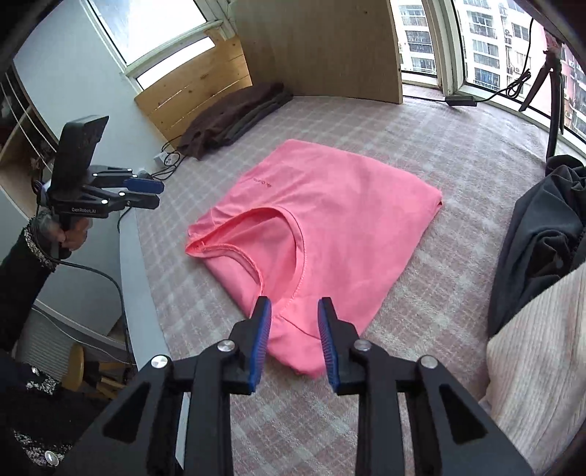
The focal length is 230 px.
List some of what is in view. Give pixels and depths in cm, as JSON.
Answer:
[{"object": "collar-side corner bulges", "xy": [205, 245], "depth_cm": 27.9}]

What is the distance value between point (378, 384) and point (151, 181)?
1.028 feet

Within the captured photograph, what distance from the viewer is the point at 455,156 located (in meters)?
0.234

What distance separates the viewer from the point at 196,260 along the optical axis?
0.294m

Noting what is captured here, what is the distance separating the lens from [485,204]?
0.183 meters

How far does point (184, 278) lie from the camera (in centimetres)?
28.3

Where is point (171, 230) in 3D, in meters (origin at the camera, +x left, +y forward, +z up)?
(0.224, 0.369, 0.024)

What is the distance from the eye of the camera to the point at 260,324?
0.098 m

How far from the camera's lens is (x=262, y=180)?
307 millimetres

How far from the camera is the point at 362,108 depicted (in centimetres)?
38.5

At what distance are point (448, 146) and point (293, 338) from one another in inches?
12.79

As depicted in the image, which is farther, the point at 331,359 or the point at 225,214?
the point at 225,214

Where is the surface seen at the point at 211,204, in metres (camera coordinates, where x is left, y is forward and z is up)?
(0.139, 0.362, 0.068)

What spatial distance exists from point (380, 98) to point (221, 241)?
16.83 inches

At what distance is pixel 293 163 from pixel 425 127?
0.231 metres

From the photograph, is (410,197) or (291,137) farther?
(291,137)

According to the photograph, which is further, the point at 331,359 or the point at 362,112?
the point at 362,112

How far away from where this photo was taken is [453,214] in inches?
7.65
